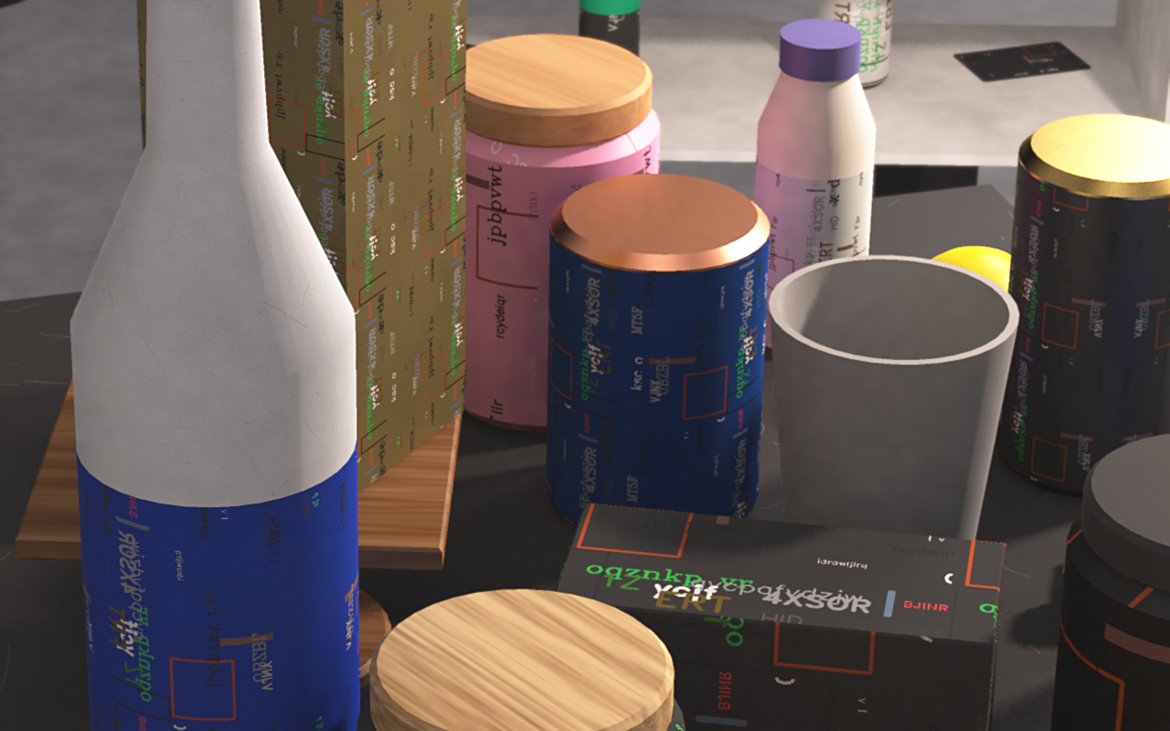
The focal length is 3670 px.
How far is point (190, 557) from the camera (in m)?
0.972
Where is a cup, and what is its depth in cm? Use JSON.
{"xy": [888, 412], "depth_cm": 114.0}
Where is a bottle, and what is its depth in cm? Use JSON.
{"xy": [814, 152], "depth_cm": 134.9}
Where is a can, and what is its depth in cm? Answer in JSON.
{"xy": [655, 346], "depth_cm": 121.5}
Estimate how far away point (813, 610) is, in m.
1.081
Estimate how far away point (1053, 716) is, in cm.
108.7
